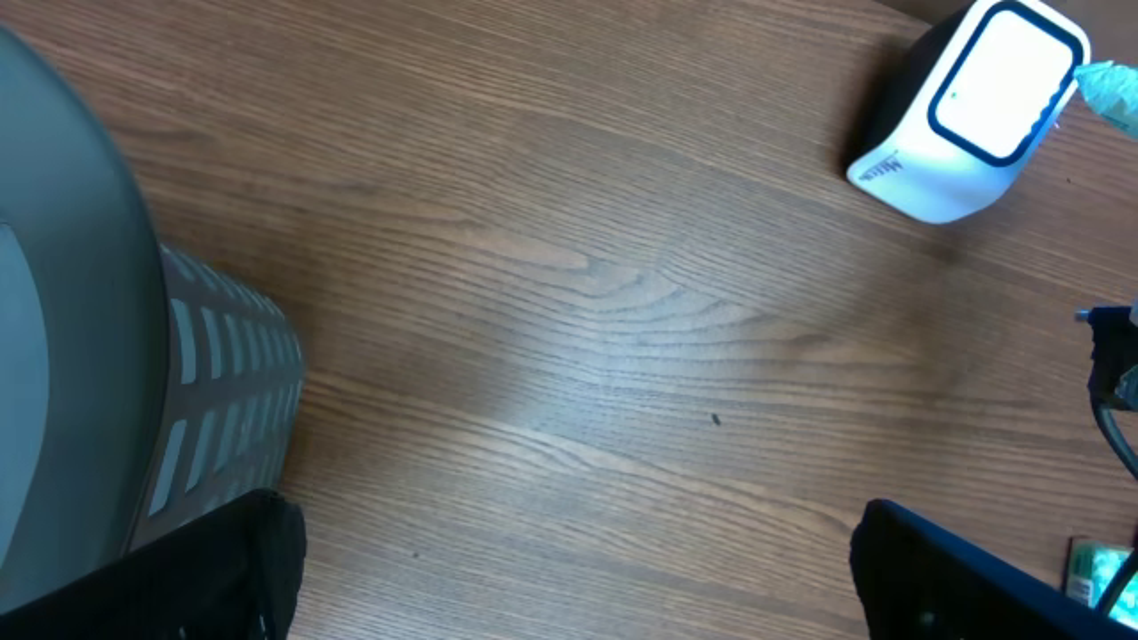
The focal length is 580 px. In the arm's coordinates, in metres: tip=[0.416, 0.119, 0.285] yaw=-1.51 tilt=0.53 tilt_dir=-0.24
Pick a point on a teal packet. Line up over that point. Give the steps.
Teal packet: pixel (1108, 80)
Spot straight below the gripper: (495, 393)
Error right in the image ≈ 0.304 m
Error up in the image ≈ 0.169 m
Image right, in the arm's axes = (cos(yaw), sin(yaw)) = (cos(-1.51), sin(-1.51)) = (0.061, -0.998)
Image up, in the arm's axes = (-sin(yaw), cos(yaw)) = (0.998, 0.061)
Move = error right · image right + error up · image up = 0.304 · (0.061, -0.998) + 0.169 · (0.998, 0.061) = (0.187, -0.293) m
Goal = tip + move = (0.416, 0.119) + (0.187, -0.293) = (0.603, -0.174) m
Distance to move = √(0.187² + (-0.293)²) = 0.348 m
Lined up before the move (within 0.02 m)? 0.348 ≥ 0.02, so no
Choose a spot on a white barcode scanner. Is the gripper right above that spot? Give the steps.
White barcode scanner: pixel (982, 88)
Spot straight below the gripper: (495, 393)
Error right in the image ≈ 0.296 m
Error up in the image ≈ 0.194 m
Image right, in the arm's axes = (cos(yaw), sin(yaw)) = (cos(-1.51), sin(-1.51)) = (0.061, -0.998)
Image up, in the arm's axes = (-sin(yaw), cos(yaw)) = (0.998, 0.061)
Move = error right · image right + error up · image up = 0.296 · (0.061, -0.998) + 0.194 · (0.998, 0.061) = (0.212, -0.284) m
Goal = tip + move = (0.416, 0.119) + (0.212, -0.284) = (0.628, -0.165) m
Distance to move = √(0.212² + (-0.284)²) = 0.354 m
Lined up (within 0.02 m)? 0.354 ≥ 0.02, so no
